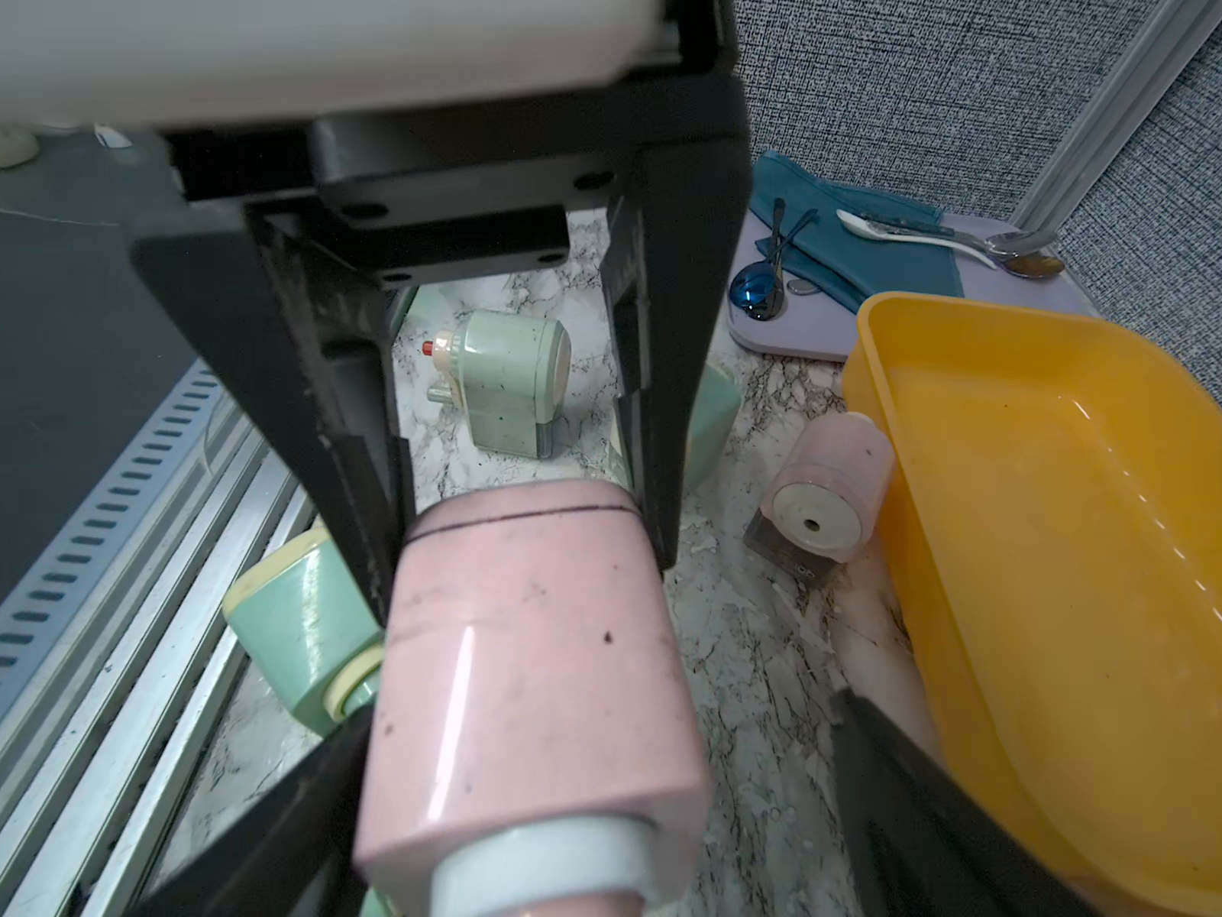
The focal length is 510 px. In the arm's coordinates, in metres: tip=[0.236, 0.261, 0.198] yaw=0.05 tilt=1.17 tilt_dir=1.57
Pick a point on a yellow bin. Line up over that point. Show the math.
Yellow bin: at (1130, 594)
Going straight down, the gripper lands at: (562, 840)
Gap right in the picture ≈ 0.380 m
Gap up in the picture ≈ 0.133 m
Picture right, in the arm's axes = (cos(yaw), sin(yaw)) = (cos(0.05), sin(0.05)) = (0.999, 0.050)
Picture up, in the arm's axes = (-sin(yaw), cos(yaw)) = (-0.050, 0.999)
Move = gap right * picture right + gap up * picture up = 0.380 * (0.999, 0.050) + 0.133 * (-0.050, 0.999) = (0.373, 0.152) m
Goal = tip + move = (0.236, 0.261) + (0.373, 0.152) = (0.609, 0.413) m
Length of the move = sqrt(0.373^2 + 0.152^2) = 0.403 m
Lined up already (within 0.02 m)? 0.403 >= 0.02, so no
